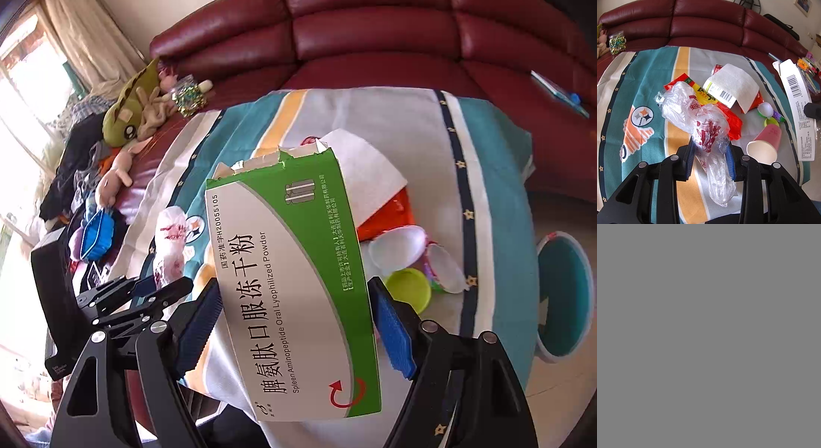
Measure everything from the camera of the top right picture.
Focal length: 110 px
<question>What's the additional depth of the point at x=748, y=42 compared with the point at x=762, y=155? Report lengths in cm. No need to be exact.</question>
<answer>About 73 cm.</answer>
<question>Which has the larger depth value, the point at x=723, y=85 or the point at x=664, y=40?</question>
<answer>The point at x=664, y=40.</answer>
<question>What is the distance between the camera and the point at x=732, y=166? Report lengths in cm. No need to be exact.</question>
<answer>About 7 cm.</answer>
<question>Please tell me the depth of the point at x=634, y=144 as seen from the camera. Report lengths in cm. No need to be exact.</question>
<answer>About 18 cm.</answer>
